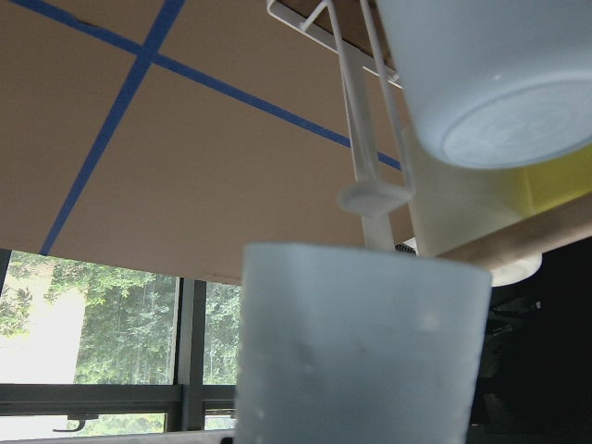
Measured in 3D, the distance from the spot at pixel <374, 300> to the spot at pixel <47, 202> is 44.2 cm.
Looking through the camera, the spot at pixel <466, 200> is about 19.8 cm away.
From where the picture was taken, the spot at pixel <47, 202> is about 43.9 cm away.
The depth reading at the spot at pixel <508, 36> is 9.4 cm.
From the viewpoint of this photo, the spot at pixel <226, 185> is 43.1 cm away.
